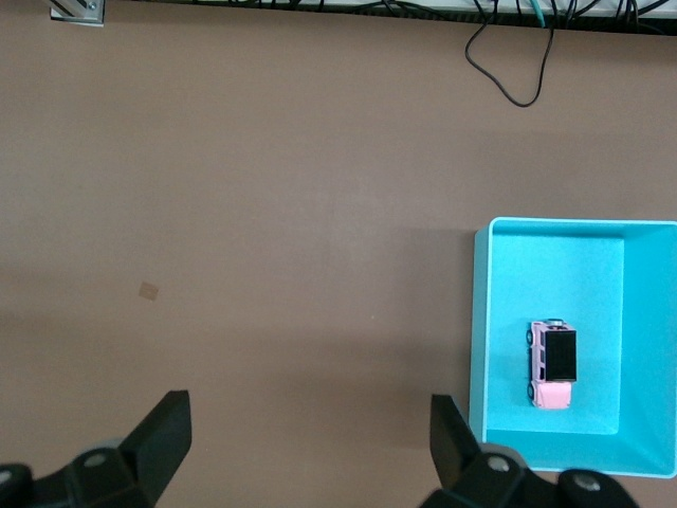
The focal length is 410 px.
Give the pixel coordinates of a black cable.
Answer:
[494, 79]

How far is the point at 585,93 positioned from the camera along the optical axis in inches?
24.38

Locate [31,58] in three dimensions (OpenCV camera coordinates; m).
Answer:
(-0.508, -0.323, 0.666)

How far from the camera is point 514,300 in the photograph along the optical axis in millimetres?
615

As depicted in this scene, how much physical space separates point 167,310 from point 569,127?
0.685m

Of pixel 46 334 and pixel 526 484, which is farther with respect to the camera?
pixel 46 334

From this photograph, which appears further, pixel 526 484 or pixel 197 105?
pixel 197 105

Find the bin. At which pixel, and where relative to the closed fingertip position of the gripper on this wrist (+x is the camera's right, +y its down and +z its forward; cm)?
(482,318), offset (20.0, 2.3, 38.1)

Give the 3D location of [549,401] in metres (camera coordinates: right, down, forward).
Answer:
(0.295, 0.207, 0.575)

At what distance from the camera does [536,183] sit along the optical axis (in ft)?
2.034

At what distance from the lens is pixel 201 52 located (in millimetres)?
651

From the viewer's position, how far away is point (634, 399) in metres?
0.570

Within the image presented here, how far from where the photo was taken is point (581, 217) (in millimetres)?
617

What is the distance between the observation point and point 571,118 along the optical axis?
24.39 inches

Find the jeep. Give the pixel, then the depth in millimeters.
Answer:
(552, 364), 561 millimeters

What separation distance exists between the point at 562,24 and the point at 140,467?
2.583ft

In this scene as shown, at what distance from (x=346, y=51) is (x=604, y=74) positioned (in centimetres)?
39.7

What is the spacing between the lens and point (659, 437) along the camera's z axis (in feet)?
1.705

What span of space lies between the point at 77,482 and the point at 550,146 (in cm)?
68.4
